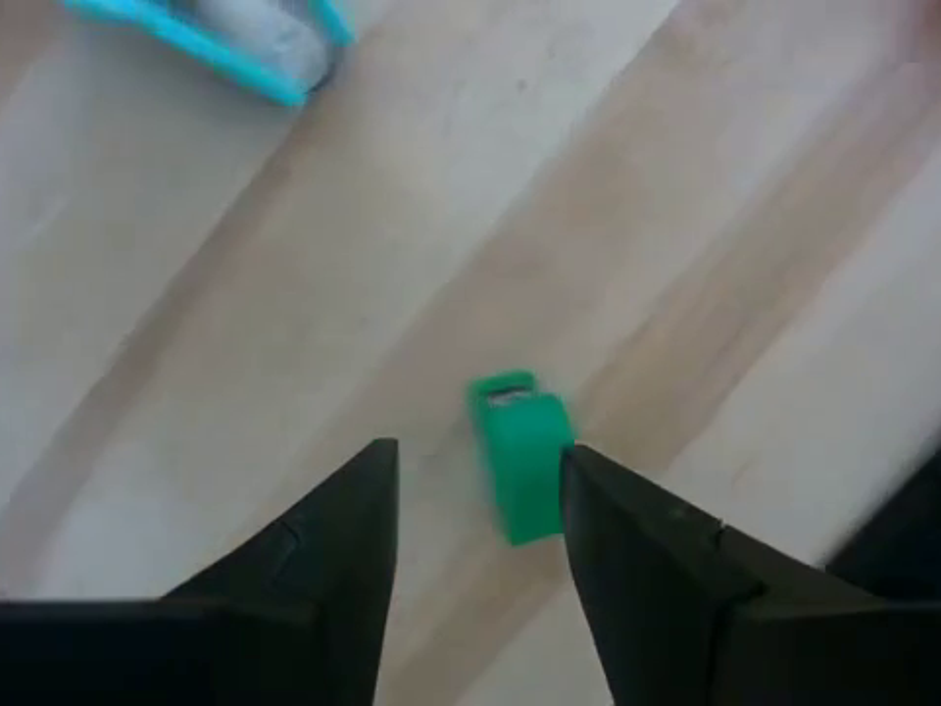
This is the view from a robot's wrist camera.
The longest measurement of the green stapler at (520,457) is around 4 centimeters.
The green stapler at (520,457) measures 2 centimeters across.
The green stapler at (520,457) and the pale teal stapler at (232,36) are 10 centimeters apart.
